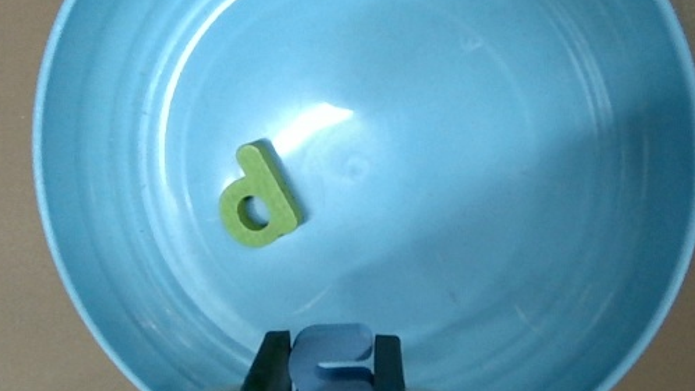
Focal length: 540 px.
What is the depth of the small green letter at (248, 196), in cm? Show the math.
Real size ≈ 2.4 cm
Edge pixels: (219, 210), (284, 181)
Size in the image = √((284 − 219)² + (210 − 181)²) = 71 px
Depth = focal length × real size / size in the image = 540 × 2.4 / 71 = 18.3 cm
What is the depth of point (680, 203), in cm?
15.1
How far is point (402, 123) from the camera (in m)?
0.176
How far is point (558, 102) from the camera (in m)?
0.167
